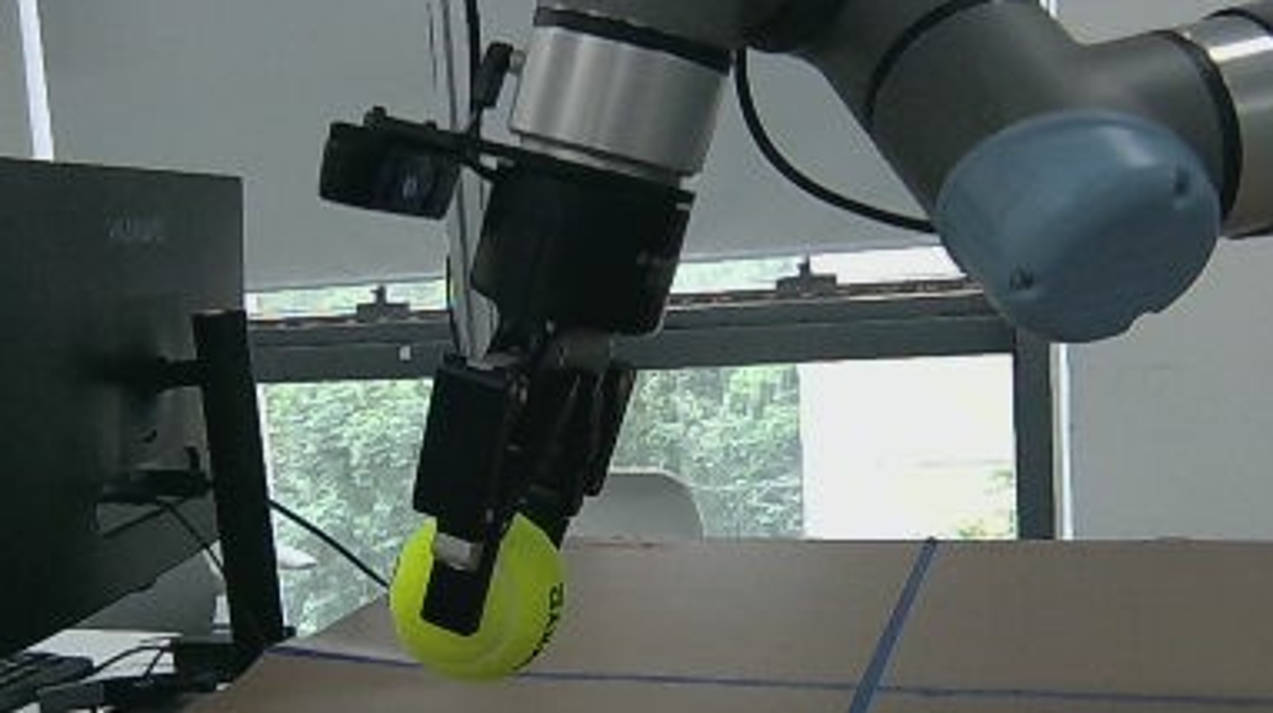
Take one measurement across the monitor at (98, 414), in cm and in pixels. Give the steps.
Physical span ≈ 31.6 cm
Opposite edges: (86, 163), (108, 609)
Apparent span = sqrt((108 - 86)^2 + (609 - 163)^2) = 447 px
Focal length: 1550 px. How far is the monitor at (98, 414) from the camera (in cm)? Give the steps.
Depth = focal length * physical span / apparent span = 1550 * 31.6 / 447 = 109.6 cm
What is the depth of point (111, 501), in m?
1.112
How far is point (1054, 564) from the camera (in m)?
1.147
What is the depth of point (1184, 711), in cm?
82.5
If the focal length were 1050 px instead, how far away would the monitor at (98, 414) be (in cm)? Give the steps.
Depth = focal length * physical span / apparent span = 1050 * 31.6 / 447 = 74.2 cm
